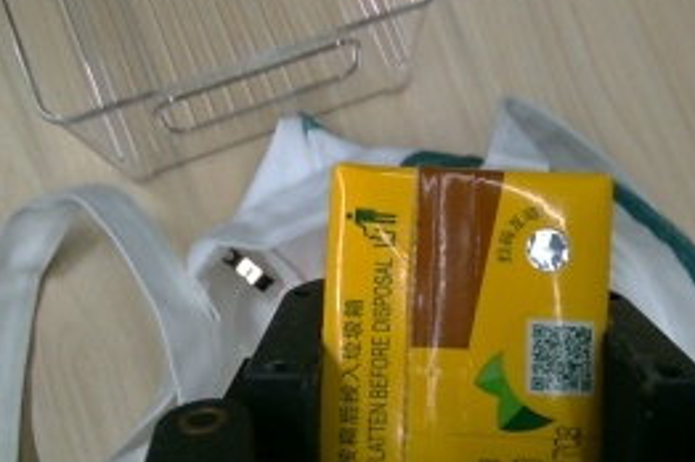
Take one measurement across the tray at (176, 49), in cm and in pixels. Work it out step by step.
Actual size ≈ 19.3 cm
Edge pixels: (22, 70), (409, 70)
Size in pixels = 409 − 22 = 387 px
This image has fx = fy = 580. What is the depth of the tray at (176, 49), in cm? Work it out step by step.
Depth = focal length × actual size / size in pixels = 580 × 19.3 / 387 = 28.9 cm
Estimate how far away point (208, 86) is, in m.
0.21
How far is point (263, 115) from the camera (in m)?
0.28
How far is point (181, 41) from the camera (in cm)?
29.2
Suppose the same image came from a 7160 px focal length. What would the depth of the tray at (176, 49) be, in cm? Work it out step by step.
Depth = focal length × actual size / size in pixels = 7160 × 19.3 / 387 = 357.1 cm
